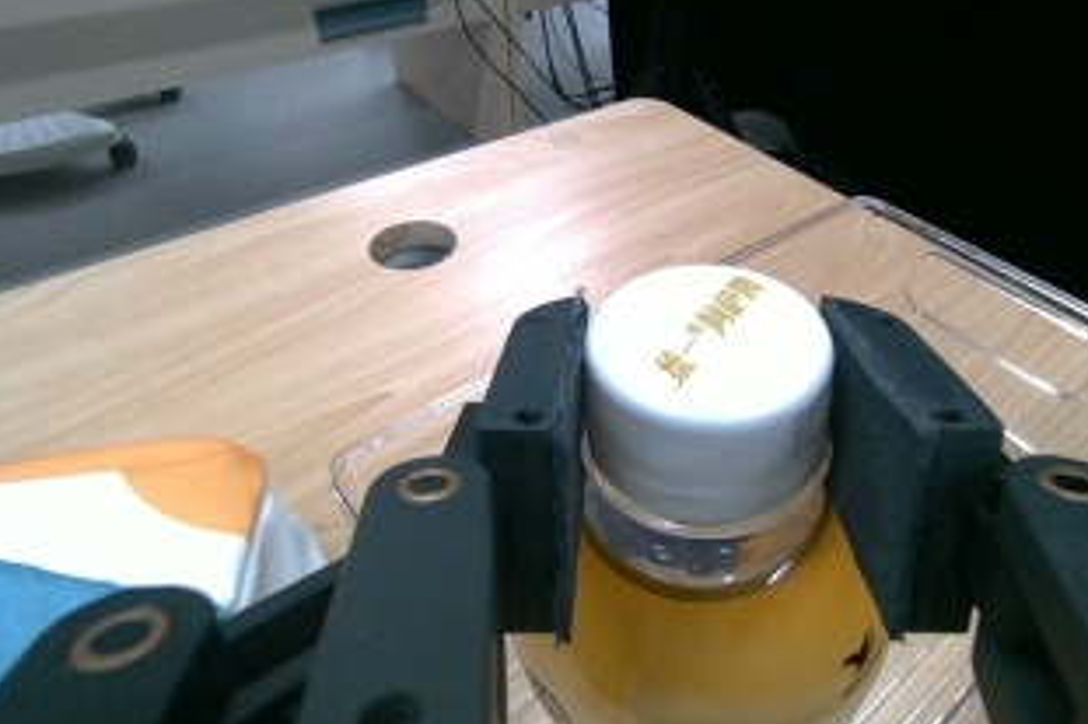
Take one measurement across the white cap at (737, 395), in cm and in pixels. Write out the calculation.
True size ≈ 2.6 cm
Edge pixels: (585, 395), (827, 395)
Size in the image = 827 − 585 = 242 px
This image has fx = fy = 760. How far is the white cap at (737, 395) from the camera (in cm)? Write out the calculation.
Depth = focal length × true size / size in the image = 760 × 2.6 / 242 = 8.2 cm
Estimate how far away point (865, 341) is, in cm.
8.8
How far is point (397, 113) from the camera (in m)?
1.923
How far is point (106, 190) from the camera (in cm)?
159.1
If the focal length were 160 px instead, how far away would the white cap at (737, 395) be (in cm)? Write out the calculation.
Depth = focal length × true size / size in the image = 160 × 2.6 / 242 = 1.7 cm
